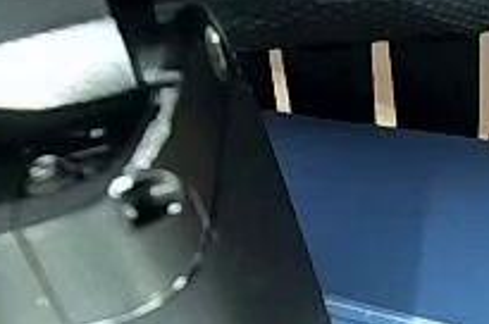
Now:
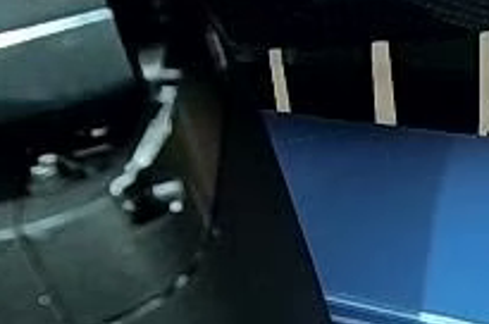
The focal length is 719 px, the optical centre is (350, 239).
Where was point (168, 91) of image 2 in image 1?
on the gripper
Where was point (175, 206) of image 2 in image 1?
on the gripper
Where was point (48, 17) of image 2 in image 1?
moved
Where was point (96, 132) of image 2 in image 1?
on the gripper
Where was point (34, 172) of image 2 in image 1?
on the gripper
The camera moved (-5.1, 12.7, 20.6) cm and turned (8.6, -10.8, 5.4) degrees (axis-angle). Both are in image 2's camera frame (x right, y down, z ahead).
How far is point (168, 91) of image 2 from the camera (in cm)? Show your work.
Same point in image 1: it moves with the camera, so can't triangulate
Estimated depth: about 5.9 cm
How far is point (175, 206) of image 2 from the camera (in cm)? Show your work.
Same point in image 1: it moves with the camera, so can't triangulate
Estimated depth: about 5.8 cm
